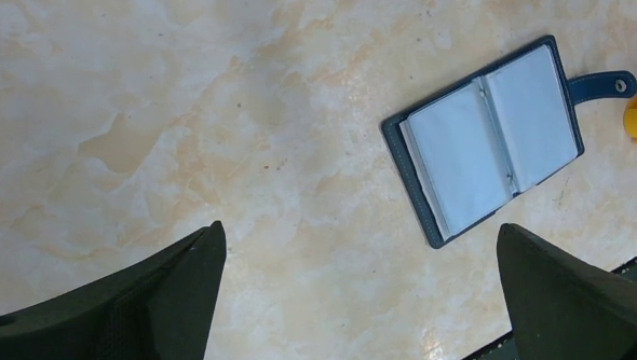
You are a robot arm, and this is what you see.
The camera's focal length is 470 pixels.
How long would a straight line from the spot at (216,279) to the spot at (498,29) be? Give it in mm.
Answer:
283
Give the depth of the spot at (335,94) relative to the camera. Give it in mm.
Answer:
301
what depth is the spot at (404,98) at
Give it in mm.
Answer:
316
